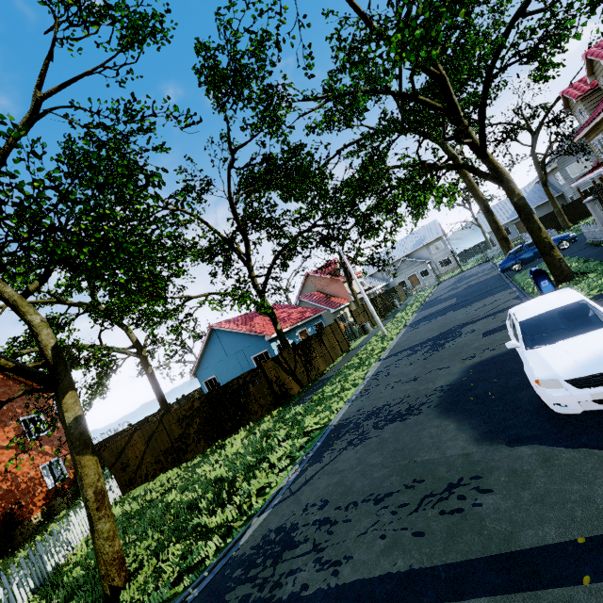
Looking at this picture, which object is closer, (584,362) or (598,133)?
(584,362)

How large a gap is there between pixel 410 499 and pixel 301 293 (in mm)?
38228

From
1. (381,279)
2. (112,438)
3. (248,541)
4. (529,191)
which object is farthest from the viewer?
(381,279)

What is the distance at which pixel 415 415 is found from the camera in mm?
7711

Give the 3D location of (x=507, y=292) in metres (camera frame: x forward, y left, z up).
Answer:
(16.23, -11.09, 0.48)

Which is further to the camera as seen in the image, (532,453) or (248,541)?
(248,541)

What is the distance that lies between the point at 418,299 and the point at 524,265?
1534cm

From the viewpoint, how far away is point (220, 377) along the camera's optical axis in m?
27.7

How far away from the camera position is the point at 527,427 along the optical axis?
207 inches

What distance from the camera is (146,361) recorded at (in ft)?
58.7

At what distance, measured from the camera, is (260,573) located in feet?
16.5

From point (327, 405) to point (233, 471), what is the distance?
14.1ft

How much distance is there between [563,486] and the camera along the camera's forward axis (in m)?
3.85

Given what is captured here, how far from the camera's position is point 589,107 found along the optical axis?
19750mm

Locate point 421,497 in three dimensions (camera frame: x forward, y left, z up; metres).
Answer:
(4.86, -1.94, -3.17)

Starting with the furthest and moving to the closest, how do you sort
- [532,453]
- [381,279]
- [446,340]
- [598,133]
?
[381,279] > [598,133] > [446,340] > [532,453]

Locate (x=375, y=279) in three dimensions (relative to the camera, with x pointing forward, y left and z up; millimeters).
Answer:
(56438, -13845, 4145)

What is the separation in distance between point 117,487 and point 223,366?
45.9 ft

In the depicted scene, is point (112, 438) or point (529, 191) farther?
point (529, 191)

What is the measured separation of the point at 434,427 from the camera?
22.1 feet

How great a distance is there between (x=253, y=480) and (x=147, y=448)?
8.63 metres

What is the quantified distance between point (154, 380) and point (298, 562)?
51.0ft

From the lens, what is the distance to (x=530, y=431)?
16.7 feet
